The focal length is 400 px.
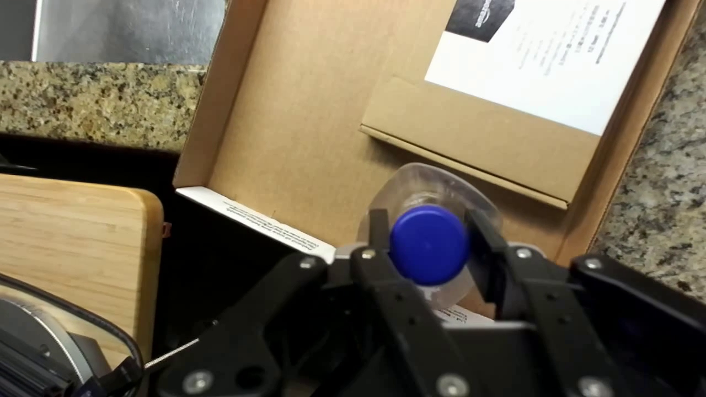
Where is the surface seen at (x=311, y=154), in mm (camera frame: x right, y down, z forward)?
(-40, -41, 365)

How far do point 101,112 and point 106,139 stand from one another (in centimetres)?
3.1

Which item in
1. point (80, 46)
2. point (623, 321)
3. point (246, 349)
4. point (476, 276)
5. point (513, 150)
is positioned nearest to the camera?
point (246, 349)

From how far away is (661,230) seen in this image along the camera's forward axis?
279 millimetres

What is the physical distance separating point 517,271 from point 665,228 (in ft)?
0.752

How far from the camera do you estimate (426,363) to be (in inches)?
2.91

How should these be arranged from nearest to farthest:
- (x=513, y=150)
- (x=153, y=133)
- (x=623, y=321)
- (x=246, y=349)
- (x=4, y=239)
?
(x=246, y=349) → (x=623, y=321) → (x=513, y=150) → (x=4, y=239) → (x=153, y=133)

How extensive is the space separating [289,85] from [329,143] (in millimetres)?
68

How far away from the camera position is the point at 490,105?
0.289 meters

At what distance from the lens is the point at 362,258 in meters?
0.123

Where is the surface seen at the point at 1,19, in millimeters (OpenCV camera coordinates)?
(-612, -312, 700)

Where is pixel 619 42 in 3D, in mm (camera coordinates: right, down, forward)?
(171, -102, 263)

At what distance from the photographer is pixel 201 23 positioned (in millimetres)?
602

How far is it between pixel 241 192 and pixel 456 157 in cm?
20.7

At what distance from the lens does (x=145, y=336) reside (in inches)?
12.03

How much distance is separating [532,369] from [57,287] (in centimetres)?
36.4

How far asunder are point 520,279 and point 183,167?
1.082 ft

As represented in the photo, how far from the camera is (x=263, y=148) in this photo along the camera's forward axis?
0.381 m

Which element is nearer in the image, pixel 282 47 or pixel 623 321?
pixel 623 321

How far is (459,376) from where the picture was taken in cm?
7.1

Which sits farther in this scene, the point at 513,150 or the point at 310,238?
the point at 310,238

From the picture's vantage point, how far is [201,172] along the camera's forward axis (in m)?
0.388

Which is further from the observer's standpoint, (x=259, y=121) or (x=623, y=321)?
(x=259, y=121)
